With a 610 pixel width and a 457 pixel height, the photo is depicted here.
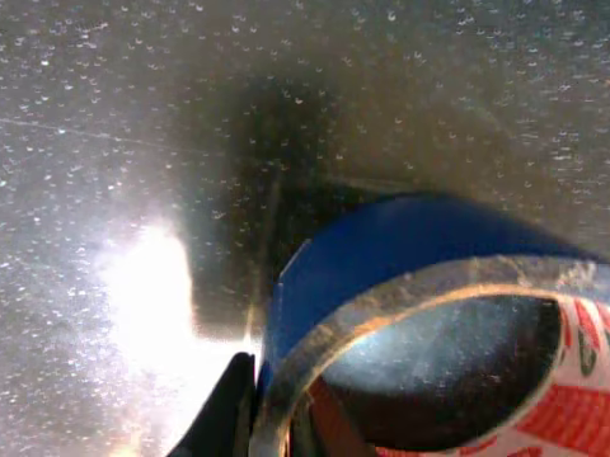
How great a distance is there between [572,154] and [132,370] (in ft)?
0.471

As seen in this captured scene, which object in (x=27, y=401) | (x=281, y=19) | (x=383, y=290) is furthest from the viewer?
(x=27, y=401)

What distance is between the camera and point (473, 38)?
110mm

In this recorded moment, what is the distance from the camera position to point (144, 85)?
108mm

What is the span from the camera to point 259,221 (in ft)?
0.390

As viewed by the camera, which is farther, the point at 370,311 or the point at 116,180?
the point at 116,180

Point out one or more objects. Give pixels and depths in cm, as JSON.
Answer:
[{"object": "tape roll", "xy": [440, 274], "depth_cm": 6.8}]

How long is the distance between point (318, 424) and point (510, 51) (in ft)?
0.335

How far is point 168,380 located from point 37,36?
4.18 inches

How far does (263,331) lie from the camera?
0.126m

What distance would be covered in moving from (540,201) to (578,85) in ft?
0.102

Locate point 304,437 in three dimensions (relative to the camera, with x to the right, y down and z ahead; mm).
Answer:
(0, 35, 70)

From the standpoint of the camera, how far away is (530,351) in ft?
0.410

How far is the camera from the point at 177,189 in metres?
0.115

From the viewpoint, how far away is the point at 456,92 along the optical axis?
113 mm

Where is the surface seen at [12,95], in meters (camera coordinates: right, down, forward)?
(-0.080, -0.036, 0.107)

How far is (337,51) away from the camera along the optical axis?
4.29 inches

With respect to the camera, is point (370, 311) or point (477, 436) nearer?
point (370, 311)
